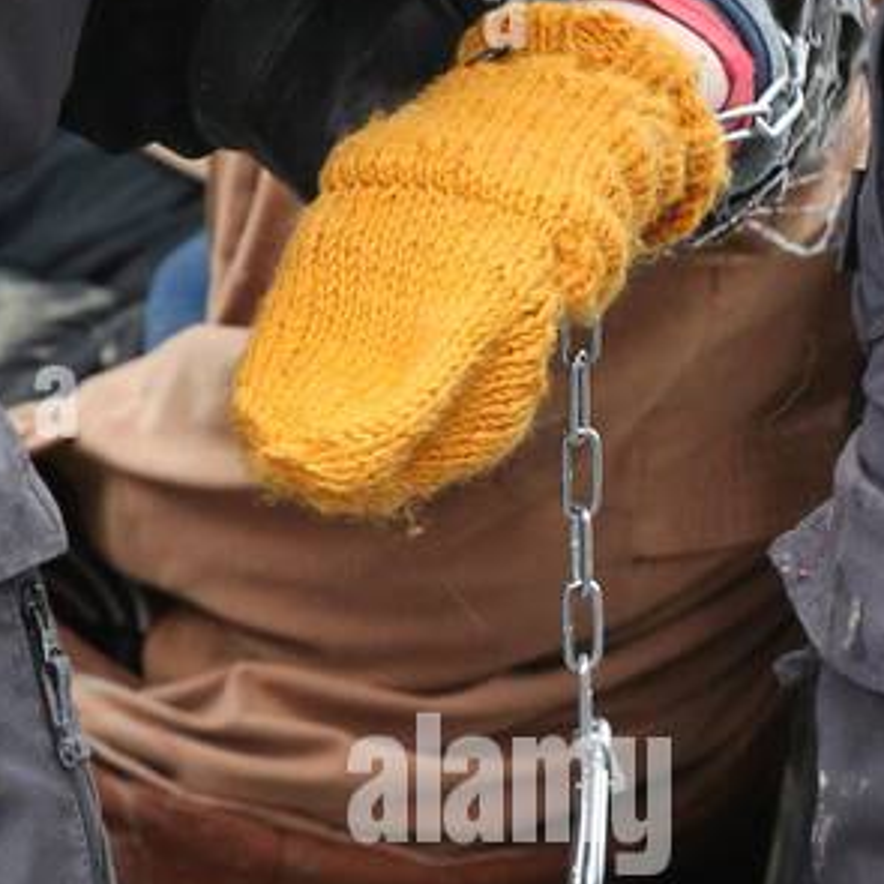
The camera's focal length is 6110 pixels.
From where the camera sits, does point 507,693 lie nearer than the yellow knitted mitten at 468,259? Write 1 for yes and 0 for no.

0

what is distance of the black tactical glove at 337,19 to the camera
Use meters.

2.15 m

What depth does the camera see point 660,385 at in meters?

2.60 m

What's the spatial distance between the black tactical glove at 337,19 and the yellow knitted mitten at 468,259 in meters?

0.18 m

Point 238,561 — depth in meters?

2.77 m

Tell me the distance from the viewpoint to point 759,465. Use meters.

2.64 m

